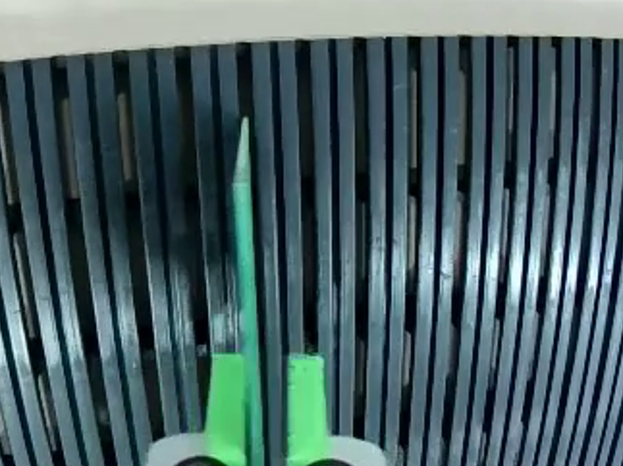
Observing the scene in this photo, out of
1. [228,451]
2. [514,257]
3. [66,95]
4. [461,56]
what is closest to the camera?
[228,451]

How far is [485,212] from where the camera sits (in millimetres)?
211

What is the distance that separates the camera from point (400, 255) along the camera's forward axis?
206mm

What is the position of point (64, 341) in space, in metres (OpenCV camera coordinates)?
(-0.071, 0.032, 0.190)

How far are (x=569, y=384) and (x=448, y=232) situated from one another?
0.09 metres

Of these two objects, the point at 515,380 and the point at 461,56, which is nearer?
the point at 461,56

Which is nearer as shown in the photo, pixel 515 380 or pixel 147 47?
pixel 147 47

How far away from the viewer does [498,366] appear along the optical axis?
0.748ft

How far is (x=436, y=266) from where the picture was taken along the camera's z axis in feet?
0.69

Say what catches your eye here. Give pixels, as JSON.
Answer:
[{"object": "BCB", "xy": [242, 230]}]

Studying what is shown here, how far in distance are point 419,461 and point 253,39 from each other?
15.4 centimetres

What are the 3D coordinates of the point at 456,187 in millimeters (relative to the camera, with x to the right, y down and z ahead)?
(43, -13, 202)

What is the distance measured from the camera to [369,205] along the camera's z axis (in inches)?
7.84

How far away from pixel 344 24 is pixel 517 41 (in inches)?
2.07

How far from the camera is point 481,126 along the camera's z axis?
0.651 ft

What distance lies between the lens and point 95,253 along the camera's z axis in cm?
18.2

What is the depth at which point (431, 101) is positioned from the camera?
0.19 m

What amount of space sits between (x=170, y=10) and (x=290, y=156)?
54 millimetres
